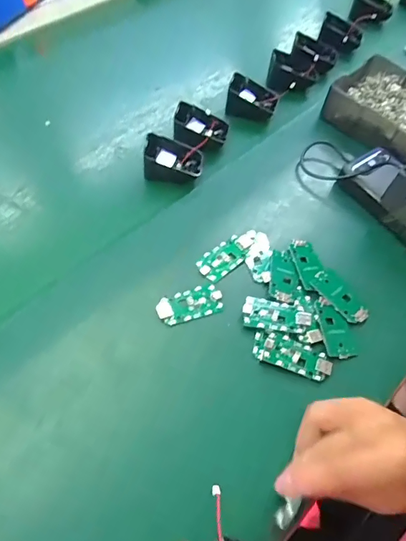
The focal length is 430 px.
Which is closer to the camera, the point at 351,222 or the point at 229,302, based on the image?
the point at 229,302

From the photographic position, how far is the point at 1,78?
715mm

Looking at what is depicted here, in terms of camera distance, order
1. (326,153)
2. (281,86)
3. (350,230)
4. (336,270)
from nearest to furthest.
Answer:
1. (336,270)
2. (350,230)
3. (326,153)
4. (281,86)

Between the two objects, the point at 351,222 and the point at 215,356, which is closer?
the point at 215,356

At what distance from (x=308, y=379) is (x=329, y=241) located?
0.165 m

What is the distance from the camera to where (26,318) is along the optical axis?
41.4 centimetres

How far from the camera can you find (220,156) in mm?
540

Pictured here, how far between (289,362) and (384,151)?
30.6 cm

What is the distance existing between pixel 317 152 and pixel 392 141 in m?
0.089

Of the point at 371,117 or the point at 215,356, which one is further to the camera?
the point at 371,117

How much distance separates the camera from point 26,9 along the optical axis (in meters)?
0.694

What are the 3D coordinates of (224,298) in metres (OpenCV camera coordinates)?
(0.021, 0.029, 0.419)

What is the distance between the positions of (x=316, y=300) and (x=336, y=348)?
53mm

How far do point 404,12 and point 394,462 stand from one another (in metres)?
0.814

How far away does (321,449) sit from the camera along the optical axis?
296mm

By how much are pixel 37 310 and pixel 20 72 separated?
513 millimetres

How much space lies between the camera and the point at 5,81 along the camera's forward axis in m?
0.724

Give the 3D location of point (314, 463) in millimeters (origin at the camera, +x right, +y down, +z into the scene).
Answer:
(78, 135, 290)

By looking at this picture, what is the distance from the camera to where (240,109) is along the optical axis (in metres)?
0.586

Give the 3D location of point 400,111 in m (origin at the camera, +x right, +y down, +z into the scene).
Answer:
(0.259, -0.207, 0.588)

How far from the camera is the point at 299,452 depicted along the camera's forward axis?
0.317 meters

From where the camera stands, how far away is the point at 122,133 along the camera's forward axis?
55.4 cm

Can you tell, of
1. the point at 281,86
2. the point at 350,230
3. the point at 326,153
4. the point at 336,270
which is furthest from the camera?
the point at 281,86
